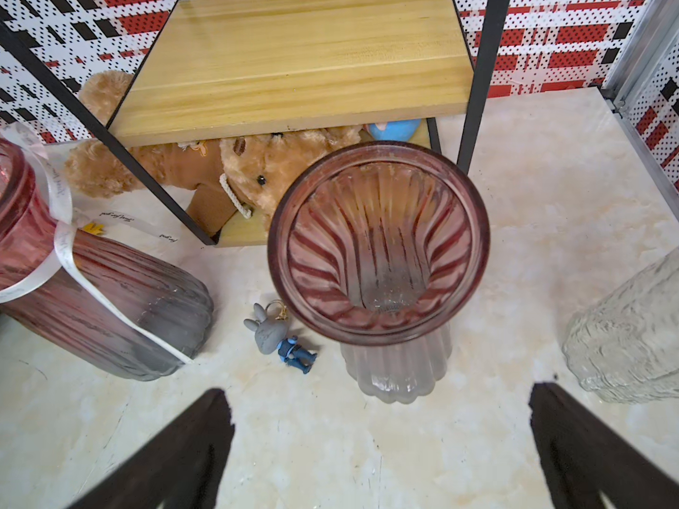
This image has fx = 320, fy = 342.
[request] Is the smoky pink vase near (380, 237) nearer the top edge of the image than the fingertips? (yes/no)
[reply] Yes
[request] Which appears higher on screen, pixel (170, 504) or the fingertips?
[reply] The fingertips
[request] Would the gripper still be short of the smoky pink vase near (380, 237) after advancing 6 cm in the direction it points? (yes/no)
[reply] Yes
